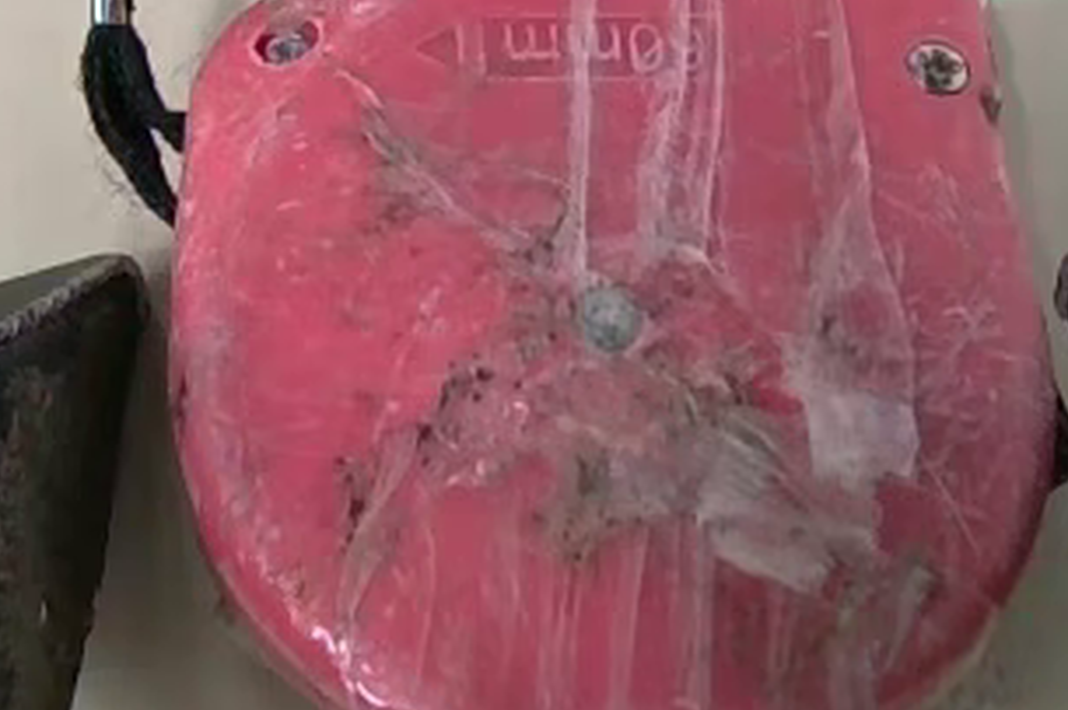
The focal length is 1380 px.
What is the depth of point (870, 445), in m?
0.082
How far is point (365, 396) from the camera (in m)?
0.083
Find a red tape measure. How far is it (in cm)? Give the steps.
Location: (600, 358)
Edges: (173, 368), (1048, 368)
Size in pixels = 1048 - 173 = 875 px
Real size ≈ 5.5 cm
Distance from the camera = focal length * real size / size in pixels = 1380 * 5.5 / 875 = 8.7 cm
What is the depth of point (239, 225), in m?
0.090
